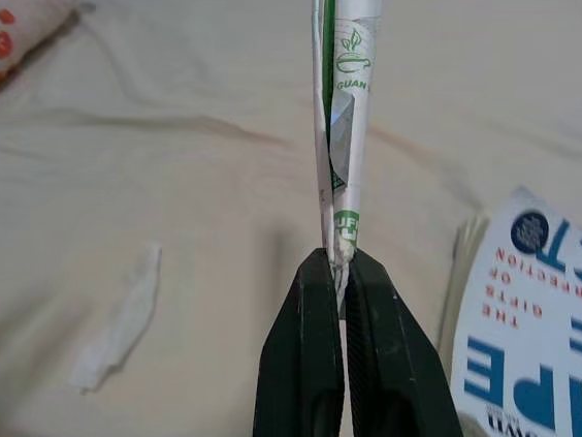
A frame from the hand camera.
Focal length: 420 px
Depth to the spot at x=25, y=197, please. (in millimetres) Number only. 459
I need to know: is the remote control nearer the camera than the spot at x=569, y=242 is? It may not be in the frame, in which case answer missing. missing
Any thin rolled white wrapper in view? yes
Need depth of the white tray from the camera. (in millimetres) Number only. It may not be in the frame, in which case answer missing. missing
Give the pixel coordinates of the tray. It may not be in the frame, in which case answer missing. missing
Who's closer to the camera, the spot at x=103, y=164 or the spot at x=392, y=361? spot at x=392, y=361
